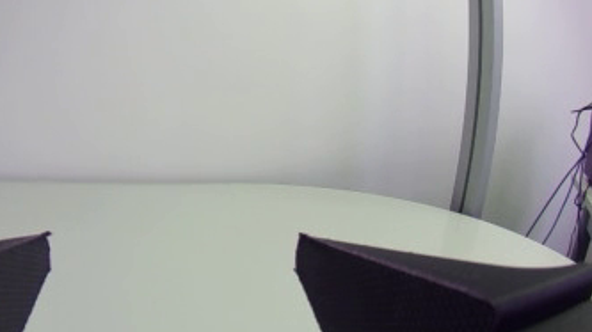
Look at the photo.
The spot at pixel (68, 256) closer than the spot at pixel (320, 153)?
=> Yes.
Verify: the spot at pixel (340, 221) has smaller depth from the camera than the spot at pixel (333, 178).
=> Yes.
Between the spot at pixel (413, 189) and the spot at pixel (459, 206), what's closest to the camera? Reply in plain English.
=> The spot at pixel (459, 206) is nearer the lens.
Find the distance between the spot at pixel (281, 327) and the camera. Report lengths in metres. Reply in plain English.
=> About 0.37 m from the camera.
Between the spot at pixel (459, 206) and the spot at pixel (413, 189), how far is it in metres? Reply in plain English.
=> It's about 0.23 m.
